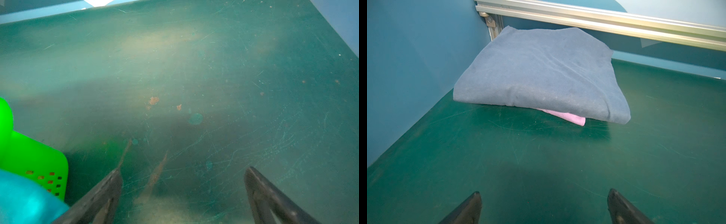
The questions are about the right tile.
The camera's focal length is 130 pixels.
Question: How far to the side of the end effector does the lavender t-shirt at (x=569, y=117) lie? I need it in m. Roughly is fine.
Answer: Maybe 0.04m right.

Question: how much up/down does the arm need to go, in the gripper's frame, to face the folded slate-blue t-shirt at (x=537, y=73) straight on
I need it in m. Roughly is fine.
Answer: Target offset 0.06m up.

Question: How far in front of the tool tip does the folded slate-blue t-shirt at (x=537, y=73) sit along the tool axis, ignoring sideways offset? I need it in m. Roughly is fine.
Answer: Still 0.14m.

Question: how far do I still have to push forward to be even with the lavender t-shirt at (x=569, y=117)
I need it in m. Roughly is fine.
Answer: Approx. 0.11m.

